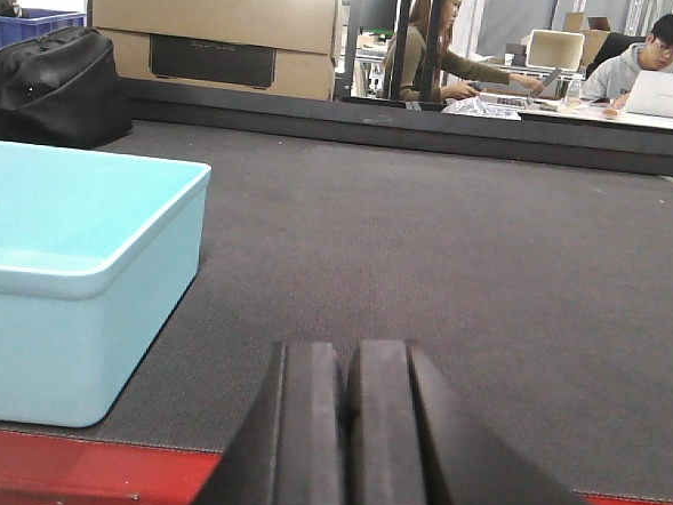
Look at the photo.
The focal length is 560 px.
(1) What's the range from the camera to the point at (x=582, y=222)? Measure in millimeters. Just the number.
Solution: 794
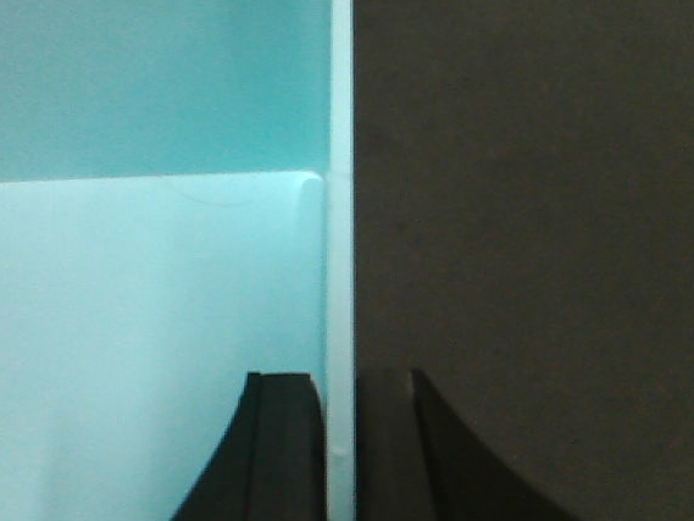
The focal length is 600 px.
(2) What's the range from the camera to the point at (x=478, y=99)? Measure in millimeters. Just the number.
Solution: 644
